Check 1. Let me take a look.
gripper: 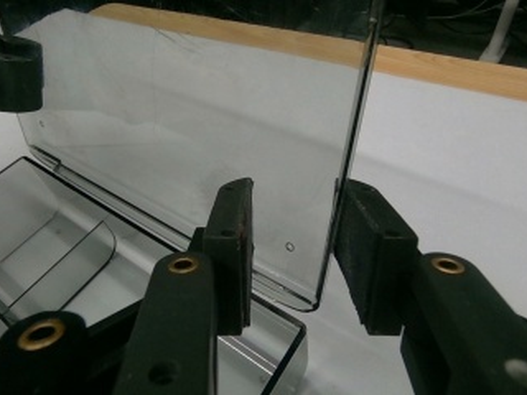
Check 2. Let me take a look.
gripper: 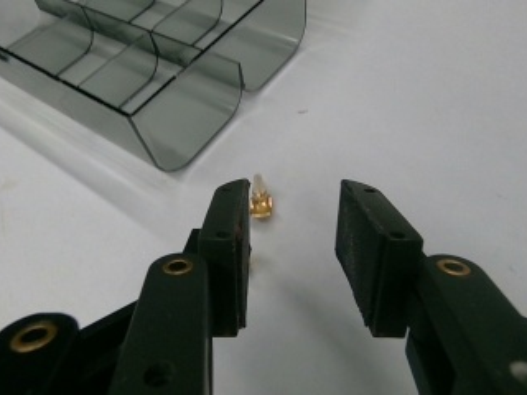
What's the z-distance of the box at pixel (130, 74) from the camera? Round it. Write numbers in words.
eight inches
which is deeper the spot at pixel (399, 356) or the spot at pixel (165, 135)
the spot at pixel (165, 135)
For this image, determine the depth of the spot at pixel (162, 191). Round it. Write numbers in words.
seven inches
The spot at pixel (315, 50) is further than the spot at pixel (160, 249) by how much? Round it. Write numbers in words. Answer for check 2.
two inches
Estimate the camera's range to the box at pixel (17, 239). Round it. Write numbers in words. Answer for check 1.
eight inches
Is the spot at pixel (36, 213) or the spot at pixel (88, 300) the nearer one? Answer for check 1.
the spot at pixel (88, 300)
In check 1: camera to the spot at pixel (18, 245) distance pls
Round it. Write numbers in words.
eight inches
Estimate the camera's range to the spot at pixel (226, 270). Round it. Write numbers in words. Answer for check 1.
three inches
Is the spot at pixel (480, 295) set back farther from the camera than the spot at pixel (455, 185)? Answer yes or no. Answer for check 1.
no
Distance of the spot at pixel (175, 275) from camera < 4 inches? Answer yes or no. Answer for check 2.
yes
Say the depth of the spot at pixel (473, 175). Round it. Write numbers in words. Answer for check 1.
eight inches
